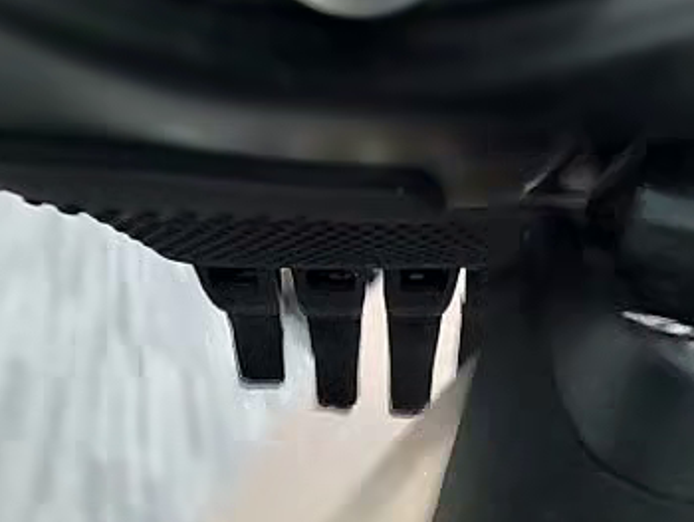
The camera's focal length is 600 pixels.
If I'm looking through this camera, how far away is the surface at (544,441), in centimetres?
I'd say 5.8 cm.
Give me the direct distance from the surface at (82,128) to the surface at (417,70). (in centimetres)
Around 3.0 cm.
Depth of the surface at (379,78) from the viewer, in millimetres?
Roughly 52 mm.
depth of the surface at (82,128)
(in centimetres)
Close to 5.8 cm.
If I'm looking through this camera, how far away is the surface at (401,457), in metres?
Close to 0.125 m.
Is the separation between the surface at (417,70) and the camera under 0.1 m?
Yes
